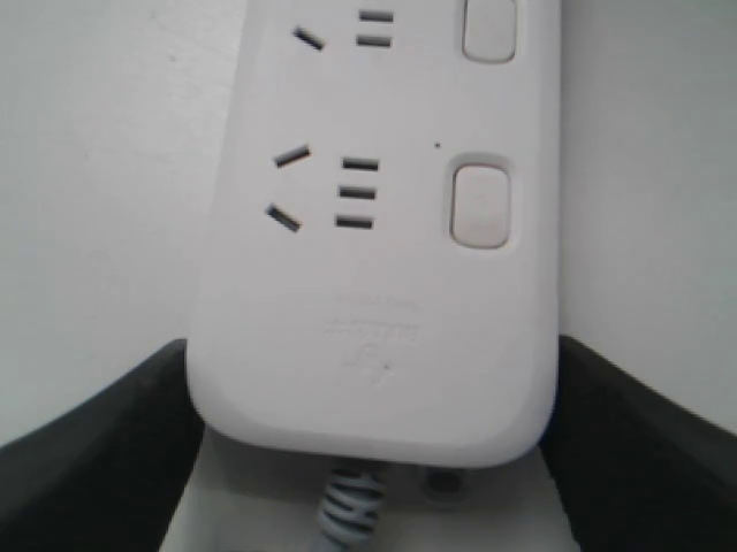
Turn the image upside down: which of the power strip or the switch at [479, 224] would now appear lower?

the switch

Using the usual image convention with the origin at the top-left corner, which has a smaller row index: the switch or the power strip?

the switch

